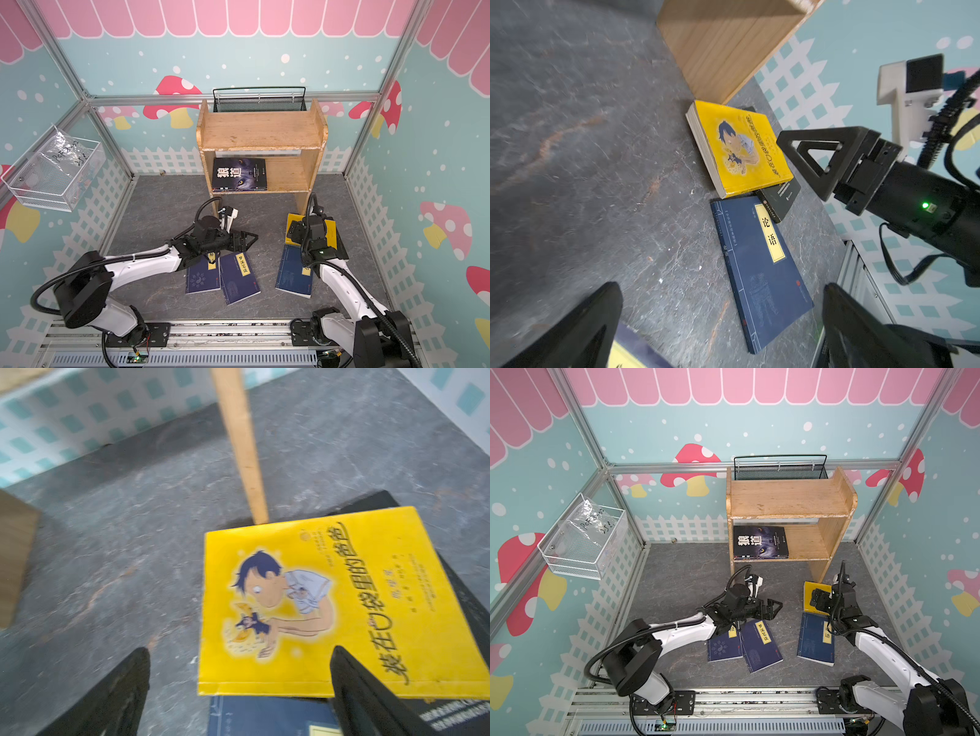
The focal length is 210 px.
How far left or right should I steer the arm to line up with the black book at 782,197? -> 124 millimeters right
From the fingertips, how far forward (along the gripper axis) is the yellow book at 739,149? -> 267 millimeters
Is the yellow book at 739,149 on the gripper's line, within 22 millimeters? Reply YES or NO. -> NO
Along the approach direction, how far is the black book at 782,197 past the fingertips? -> 276 millimeters
